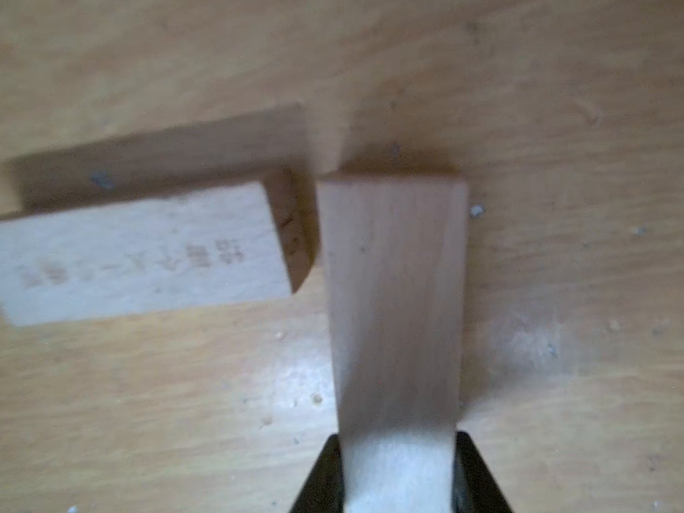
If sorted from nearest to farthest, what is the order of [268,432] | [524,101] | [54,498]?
[524,101] → [268,432] → [54,498]

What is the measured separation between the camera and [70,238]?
8.4 centimetres

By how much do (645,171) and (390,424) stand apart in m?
0.076

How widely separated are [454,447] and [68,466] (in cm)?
14.0

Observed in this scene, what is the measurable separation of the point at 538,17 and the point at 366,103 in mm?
36

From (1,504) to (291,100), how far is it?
18.9 centimetres

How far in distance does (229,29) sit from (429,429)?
91mm

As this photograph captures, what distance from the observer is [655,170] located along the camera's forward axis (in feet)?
0.207

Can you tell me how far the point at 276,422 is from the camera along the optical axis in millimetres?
108

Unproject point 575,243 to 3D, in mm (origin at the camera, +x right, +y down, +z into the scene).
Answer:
(54, -3, 71)

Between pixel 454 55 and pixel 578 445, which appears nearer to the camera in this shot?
pixel 454 55

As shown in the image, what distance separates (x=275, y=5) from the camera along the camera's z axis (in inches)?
2.75

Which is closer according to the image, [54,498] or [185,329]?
[185,329]

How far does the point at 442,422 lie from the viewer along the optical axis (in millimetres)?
73

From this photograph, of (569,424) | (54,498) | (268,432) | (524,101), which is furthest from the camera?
(54,498)

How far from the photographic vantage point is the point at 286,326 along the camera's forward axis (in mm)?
95

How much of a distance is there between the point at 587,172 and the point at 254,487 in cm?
13.5

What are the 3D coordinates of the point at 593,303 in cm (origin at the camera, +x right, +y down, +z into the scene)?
(6.2, 1.1, 7.5)

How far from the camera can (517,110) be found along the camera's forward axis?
0.066 m

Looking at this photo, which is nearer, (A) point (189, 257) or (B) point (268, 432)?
(A) point (189, 257)

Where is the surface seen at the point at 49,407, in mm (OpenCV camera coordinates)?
(-96, 47, 125)

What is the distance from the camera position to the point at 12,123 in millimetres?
91

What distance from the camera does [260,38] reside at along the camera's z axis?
72 mm
